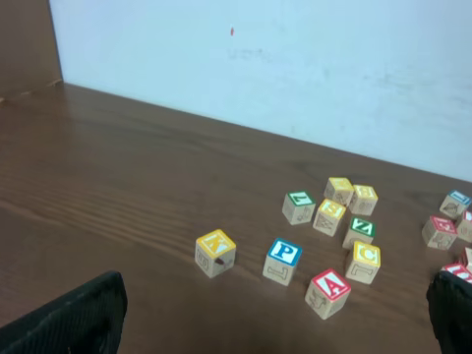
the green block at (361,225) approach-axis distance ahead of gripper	0.25 m
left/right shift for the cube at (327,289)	Right by 0.05 m
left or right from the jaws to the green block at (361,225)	Right
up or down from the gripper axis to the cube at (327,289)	Down
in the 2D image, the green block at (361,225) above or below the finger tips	Above
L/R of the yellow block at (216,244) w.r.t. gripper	Left
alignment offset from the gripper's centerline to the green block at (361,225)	Right by 0.10 m / down by 0.15 m
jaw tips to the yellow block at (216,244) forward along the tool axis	0.19 m
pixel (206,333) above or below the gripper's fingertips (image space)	Below
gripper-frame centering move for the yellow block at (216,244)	Left by 0.06 m / down by 0.13 m
